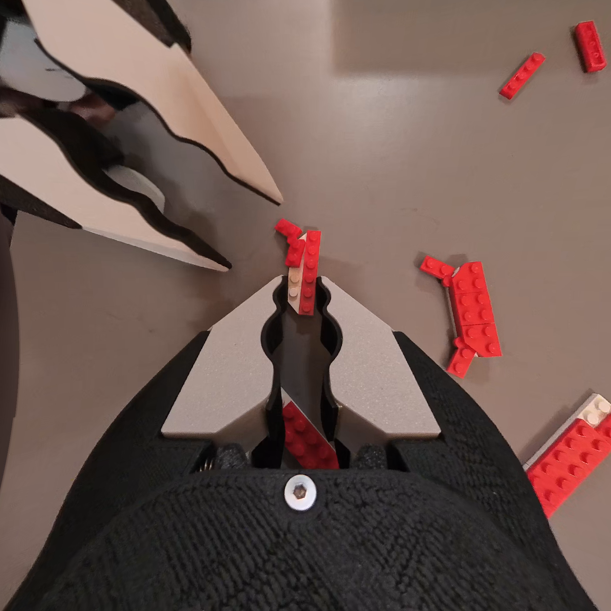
Prompt: Is the spot at pixel (344,556) nearer to the camera than the spot at pixel (268,114), or the other way round?
Response: the spot at pixel (344,556)

Prompt: How far back from the lens is the grey table at (400,154)? A rough figure will do.
Response: 17 cm

Prompt: Which is at a greater distance from the camera, the spot at pixel (15,218) or the spot at pixel (319,279)?
Response: the spot at pixel (15,218)

Prompt: Find the depth of the spot at pixel (366,492). A rough figure will do.
Response: 5 cm

Prompt: Using depth, how far is the spot at pixel (344,556) from the spot at pixel (37,150)? A rough figure will do.
Response: 15 cm

Prompt: distance camera the spot at pixel (262,293)
A rough figure will do.
Response: 12 cm

Prompt: I'm wondering how far the grey table at (400,154) is from the spot at pixel (366,492). A rough figure will do.
Response: 18 cm

Prompt: Camera-to-spot at pixel (37,150) range? A rough figure will do.
Response: 10 cm

